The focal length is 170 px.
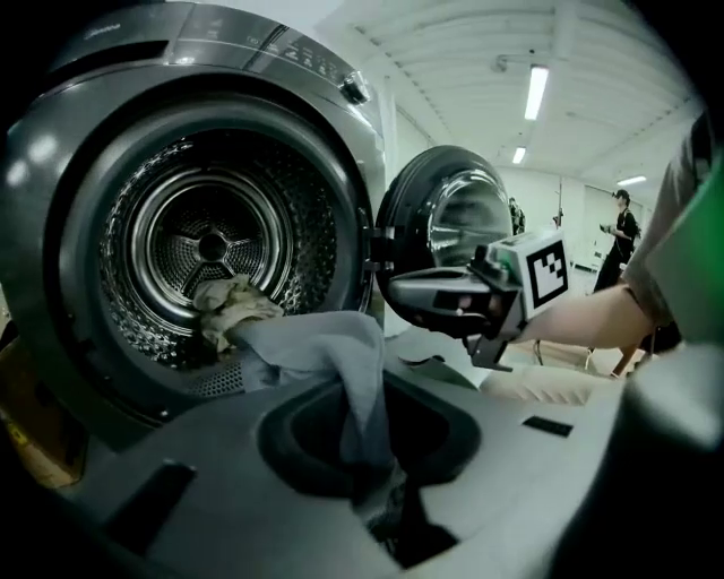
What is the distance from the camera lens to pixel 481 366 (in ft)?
0.575

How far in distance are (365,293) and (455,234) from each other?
0.230 metres

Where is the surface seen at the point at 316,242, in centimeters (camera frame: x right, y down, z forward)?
(-16.5, -15.9, 57.9)

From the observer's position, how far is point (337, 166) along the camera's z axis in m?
0.242

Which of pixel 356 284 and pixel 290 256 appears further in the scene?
pixel 290 256

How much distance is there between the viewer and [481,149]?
3.010 meters

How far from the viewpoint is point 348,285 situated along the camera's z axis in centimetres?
35.5

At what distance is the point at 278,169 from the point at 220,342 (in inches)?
21.84

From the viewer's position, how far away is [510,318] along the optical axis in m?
0.130

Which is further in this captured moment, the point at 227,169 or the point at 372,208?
the point at 227,169

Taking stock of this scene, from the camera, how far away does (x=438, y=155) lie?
28.2 cm

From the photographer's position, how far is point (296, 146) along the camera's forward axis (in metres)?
0.182

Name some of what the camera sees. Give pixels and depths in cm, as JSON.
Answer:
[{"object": "perforated steel drum", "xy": [215, 243], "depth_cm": 45.7}]

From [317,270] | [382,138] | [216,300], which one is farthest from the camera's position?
[317,270]

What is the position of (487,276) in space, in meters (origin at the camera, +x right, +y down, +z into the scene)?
(0.131, -0.012, 0.157)

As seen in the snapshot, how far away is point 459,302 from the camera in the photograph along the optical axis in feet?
0.513

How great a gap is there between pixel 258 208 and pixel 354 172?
46.6 centimetres

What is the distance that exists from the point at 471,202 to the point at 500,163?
5.433 metres
